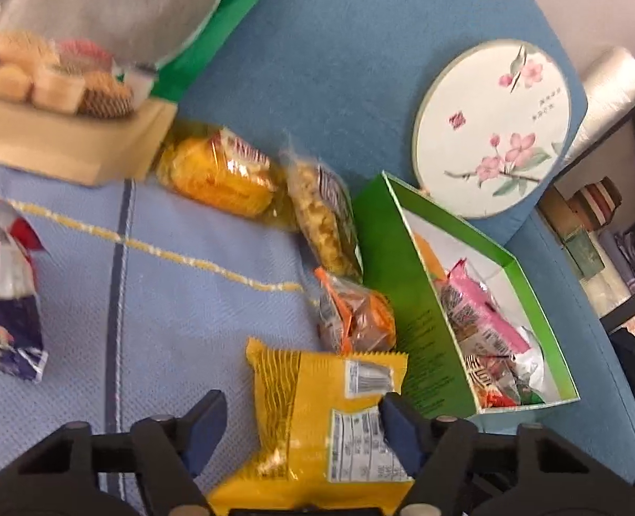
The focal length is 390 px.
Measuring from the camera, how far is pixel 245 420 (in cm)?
17.3

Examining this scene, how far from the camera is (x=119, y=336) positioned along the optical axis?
0.157 metres

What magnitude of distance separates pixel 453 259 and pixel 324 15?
309 millimetres

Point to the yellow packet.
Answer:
[326,421]

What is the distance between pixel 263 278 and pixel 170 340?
0.275ft

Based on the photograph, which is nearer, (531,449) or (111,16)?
(531,449)

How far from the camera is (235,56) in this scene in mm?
242

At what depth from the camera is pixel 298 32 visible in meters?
0.246

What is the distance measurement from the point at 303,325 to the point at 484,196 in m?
0.268

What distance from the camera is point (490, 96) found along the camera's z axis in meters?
0.314

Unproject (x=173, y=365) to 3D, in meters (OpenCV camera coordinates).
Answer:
(-0.066, 0.049, 0.167)

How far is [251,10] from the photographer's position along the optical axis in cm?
22.4

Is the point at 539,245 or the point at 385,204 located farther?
the point at 539,245

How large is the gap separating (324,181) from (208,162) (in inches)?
2.99

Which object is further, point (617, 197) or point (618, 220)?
point (618, 220)

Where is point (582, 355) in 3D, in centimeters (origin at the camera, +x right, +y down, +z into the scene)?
(31.6, 10.5, 37.8)

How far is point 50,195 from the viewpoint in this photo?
171 mm

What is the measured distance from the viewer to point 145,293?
0.593 feet
